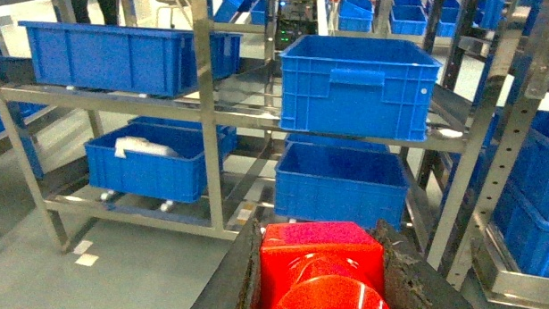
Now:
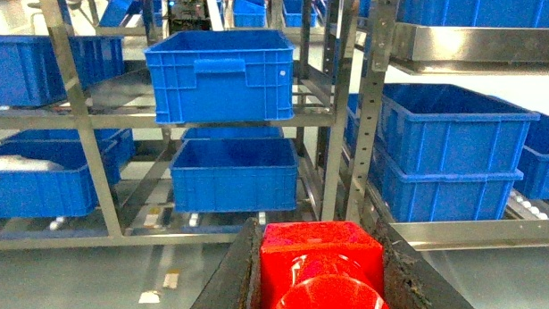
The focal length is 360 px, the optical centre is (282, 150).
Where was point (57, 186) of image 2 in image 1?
[172, 171]
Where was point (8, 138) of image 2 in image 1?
[133, 120]
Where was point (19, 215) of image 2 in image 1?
[137, 192]
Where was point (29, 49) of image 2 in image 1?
[171, 43]
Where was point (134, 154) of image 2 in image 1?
[235, 148]
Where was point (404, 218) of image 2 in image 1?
[535, 271]
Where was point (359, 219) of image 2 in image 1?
[471, 257]
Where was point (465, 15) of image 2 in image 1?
out of view
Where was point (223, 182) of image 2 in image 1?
[327, 193]
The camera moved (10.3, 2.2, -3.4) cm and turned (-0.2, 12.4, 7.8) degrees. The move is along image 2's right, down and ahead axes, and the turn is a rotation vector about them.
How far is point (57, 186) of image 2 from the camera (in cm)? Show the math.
Same point in image 1: (172, 171)
Lens distortion: small
With the camera's turn undone = (172, 171) rotated by (0.2, -12.4, -7.8) degrees = (84, 194)
Disparity in x = 84 - 57 = 27 px
Pixels from centre = 84 - 282 = -198 px
Depth = (focal length * move right - pixels from centre * move ahead) / disparity = (360 * 10.3 - (-198) * (-3.4)) / 27 = (3708 - 673.2) / 27 = 3034.8 / 27 = 112.4 cm
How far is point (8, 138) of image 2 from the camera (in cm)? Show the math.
Same point in image 1: (133, 120)
Lens distortion: small
With the camera's turn undone = (133, 120) rotated by (0.2, -12.4, -7.8) degrees = (28, 144)
Disparity in x = 28 - 8 = 20 px
Pixels from centre = 28 - 282 = -254 px
Depth = (focal length * move right - pixels from centre * move ahead) / disparity = (360 * 10.3 - (-254) * (-3.4)) / 20 = (3708 - 863.6) / 20 = 2844.4 / 20 = 142.2 cm
